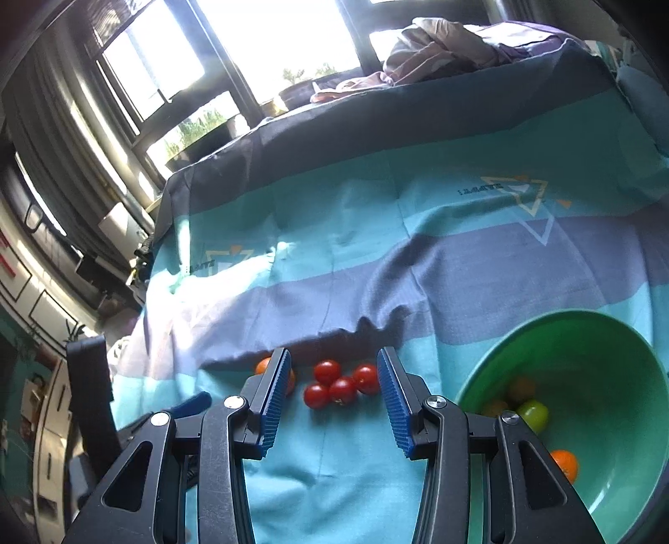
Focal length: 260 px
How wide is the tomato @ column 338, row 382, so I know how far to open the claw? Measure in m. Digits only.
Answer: 0.026
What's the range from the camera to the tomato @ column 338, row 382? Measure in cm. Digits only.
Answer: 23.8
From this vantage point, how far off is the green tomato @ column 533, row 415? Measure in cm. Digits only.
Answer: 13.5
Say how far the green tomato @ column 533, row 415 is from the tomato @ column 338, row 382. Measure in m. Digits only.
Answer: 0.181
